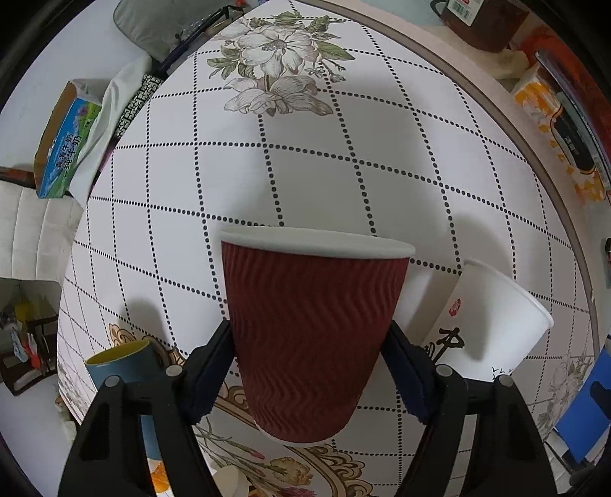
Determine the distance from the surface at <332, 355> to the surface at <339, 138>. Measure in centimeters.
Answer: 13.7cm
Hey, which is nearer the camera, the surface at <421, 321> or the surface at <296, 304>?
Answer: The surface at <296, 304>
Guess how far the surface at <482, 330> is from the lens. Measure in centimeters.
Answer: 8.8cm
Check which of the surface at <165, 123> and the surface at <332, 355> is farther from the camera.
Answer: The surface at <165, 123>
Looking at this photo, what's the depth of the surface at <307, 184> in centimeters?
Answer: 15.1cm
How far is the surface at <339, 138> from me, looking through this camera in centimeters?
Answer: 14.7cm
